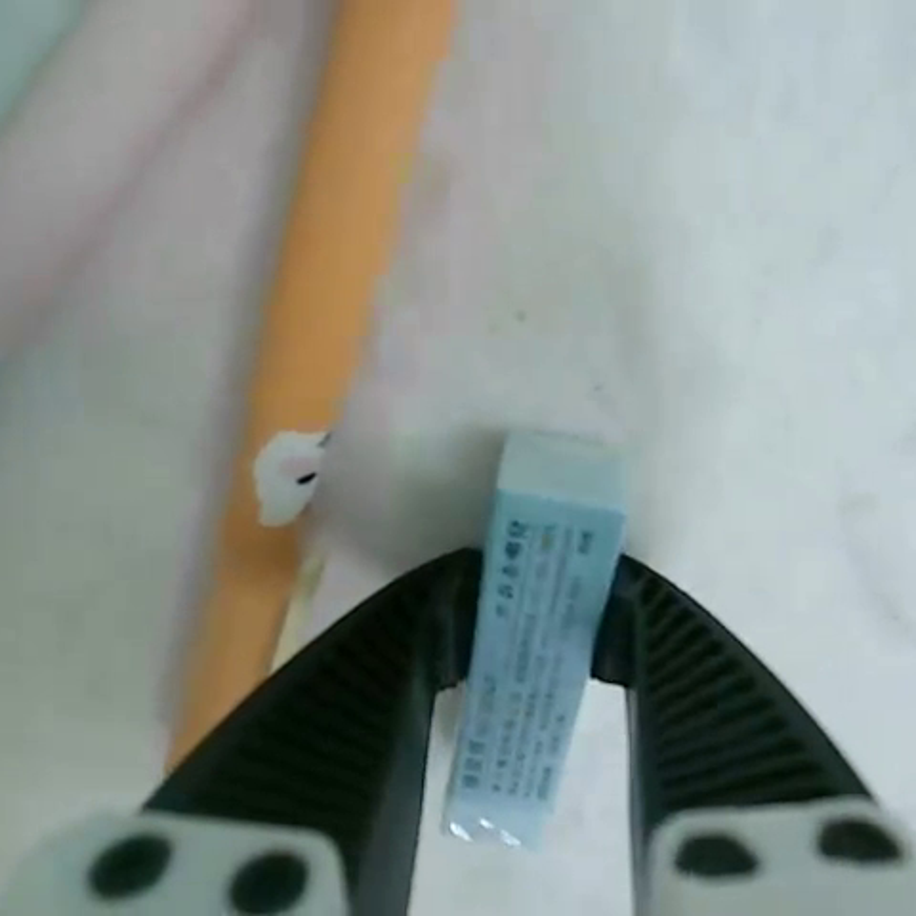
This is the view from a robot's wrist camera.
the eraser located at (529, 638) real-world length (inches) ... 2.7
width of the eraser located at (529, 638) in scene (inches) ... 0.7
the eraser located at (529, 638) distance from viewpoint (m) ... 0.125
